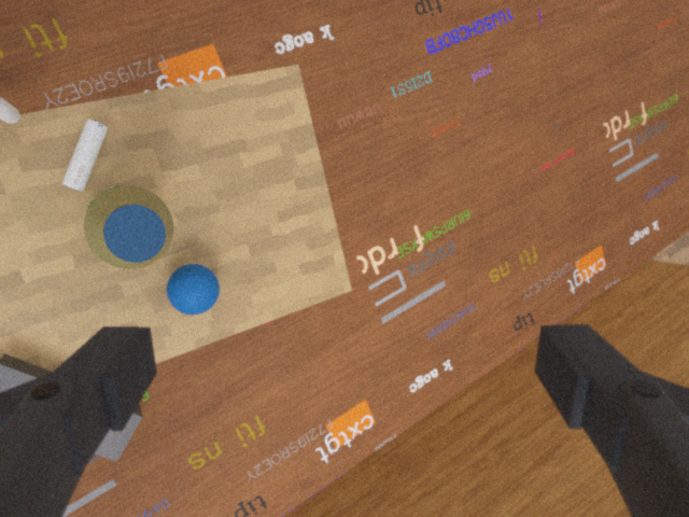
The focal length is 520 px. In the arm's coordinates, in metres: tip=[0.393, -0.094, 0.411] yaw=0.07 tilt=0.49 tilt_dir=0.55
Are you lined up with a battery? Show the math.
Battery: at (85, 155)
Going straight down, the gripper lands at: (168, 233)
Error right in the image ≈ -0.055 m
Error up in the image ≈ 0.059 m
Image right, in the arm's axes = (cos(yaw), sin(yaw)) = (cos(0.07), sin(0.07)) = (0.998, 0.070)
Image up, in the arm's axes = (-sin(yaw), cos(yaw)) = (-0.070, 0.998)
Move = error right × image right + error up × image up = -0.055 × (0.998, 0.070) + 0.059 × (-0.070, 0.998) = (-0.059, 0.055) m
New position = tip + move = (0.393, -0.094) + (-0.059, 0.055) = (0.334, -0.039) m
Distance to move = √((-0.059)² + 0.055²) = 0.081 m
Lined up (within 0.02 m)? 0.081 ≥ 0.02, so no
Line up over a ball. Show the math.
Ball: at (193, 289)
Going straight down, the gripper lands at: (168, 233)
Error right in the image ≈ 0.011 m
Error up in the image ≈ -0.039 m
Image right, in the arm's axes = (cos(yaw), sin(yaw)) = (cos(0.07), sin(0.07)) = (0.998, 0.070)
Image up, in the arm's axes = (-sin(yaw), cos(yaw)) = (-0.070, 0.998)
Move = error right × image right + error up × image up = 0.011 × (0.998, 0.070) + (-0.039) × (-0.070, 0.998) = (0.014, -0.038) m
New position = tip + move = (0.393, -0.094) + (0.014, -0.038) = (0.407, -0.132) m
Distance to move = √(0.014² + (-0.038)²) = 0.040 m
Lined up to begin with (within 0.02 m)? 0.040 ≥ 0.02, so no
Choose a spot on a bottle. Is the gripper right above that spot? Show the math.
Bottle: at (128, 226)
Going straight down, the gripper lands at: (168, 233)
Error right in the image ≈ -0.036 m
Error up in the image ≈ 0.017 m
Image right, in the arm's axes = (cos(yaw), sin(yaw)) = (cos(0.07), sin(0.07)) = (0.998, 0.070)
Image up, in the arm's axes = (-sin(yaw), cos(yaw)) = (-0.070, 0.998)
Move = error right × image right + error up × image up = -0.036 × (0.998, 0.070) + 0.017 × (-0.070, 0.998) = (-0.037, 0.014) m
New position = tip + move = (0.393, -0.094) + (-0.037, 0.014) = (0.356, -0.080) m
Distance to move = √((-0.037)² + 0.014²) = 0.040 m
Lined up (within 0.02 m)? 0.040 ≥ 0.02, so no
